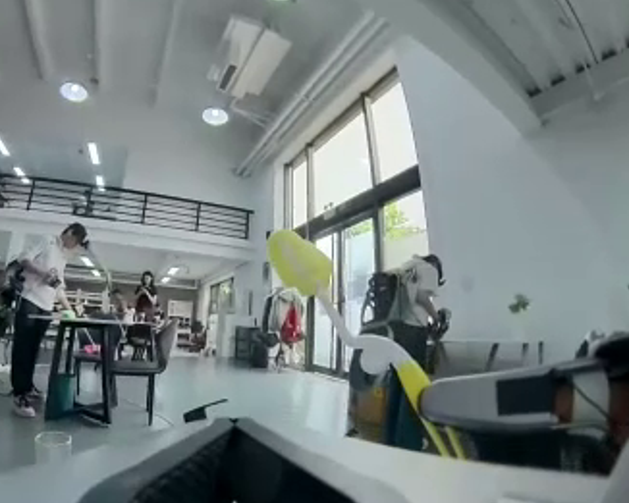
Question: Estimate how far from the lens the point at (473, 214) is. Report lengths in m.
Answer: 2.66

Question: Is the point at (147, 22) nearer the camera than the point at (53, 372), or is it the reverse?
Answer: point at (53, 372)

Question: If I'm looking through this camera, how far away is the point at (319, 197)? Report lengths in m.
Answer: 5.29

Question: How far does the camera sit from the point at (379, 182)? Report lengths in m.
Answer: 4.06

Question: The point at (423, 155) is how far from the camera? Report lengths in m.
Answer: 3.17

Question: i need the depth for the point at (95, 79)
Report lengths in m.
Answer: 4.76

